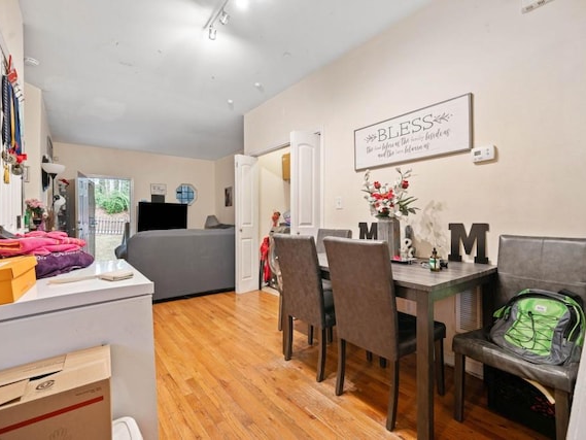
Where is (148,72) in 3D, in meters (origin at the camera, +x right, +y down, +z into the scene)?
(-1.58, -1.61, 3.08)

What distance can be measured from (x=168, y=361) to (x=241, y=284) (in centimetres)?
195

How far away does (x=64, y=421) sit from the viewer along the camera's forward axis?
668mm

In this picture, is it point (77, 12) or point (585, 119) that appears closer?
point (585, 119)

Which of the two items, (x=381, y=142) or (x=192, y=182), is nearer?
(x=381, y=142)

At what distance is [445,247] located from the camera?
2187mm

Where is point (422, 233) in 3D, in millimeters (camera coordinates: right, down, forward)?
(1030, 107, 2328)

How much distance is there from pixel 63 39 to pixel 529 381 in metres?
4.04

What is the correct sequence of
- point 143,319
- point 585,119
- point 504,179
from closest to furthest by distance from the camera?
point 143,319 < point 585,119 < point 504,179

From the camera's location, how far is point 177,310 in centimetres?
338

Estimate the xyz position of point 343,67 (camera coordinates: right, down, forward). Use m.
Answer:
(0.50, -1.54, 2.92)

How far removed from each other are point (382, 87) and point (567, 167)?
4.83 ft

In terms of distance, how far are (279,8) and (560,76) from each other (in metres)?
1.88

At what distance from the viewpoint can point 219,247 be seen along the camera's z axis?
4.20m

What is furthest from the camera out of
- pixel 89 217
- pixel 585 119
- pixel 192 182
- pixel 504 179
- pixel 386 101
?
pixel 192 182

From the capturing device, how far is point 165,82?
3331 millimetres

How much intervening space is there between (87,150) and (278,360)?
6.09 metres

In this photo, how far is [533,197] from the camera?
1.80m

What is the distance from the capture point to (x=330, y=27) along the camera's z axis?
246cm

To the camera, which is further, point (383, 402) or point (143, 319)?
point (383, 402)

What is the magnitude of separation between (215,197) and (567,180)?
680cm

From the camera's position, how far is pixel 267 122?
156 inches

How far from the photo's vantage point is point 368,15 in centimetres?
234
